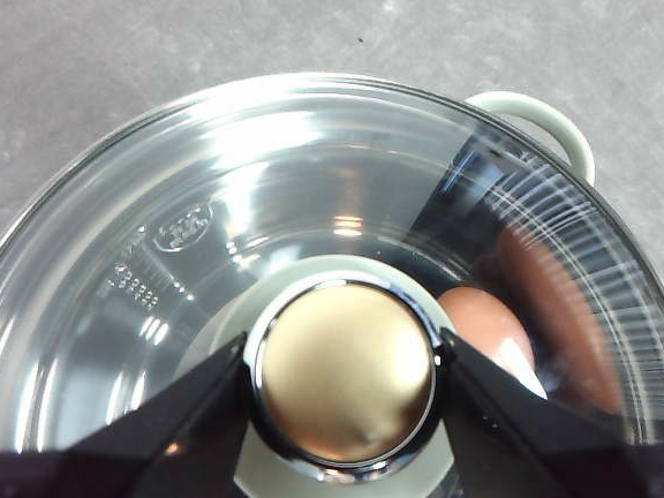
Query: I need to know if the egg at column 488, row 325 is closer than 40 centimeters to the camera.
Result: Yes
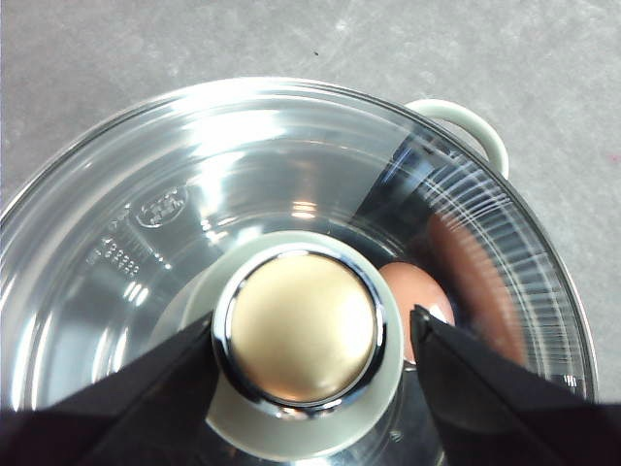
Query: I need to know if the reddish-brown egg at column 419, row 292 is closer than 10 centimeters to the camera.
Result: No
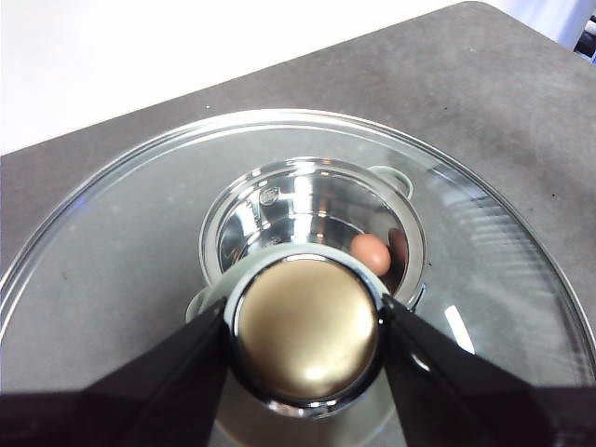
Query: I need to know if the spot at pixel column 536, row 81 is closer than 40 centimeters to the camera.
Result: No
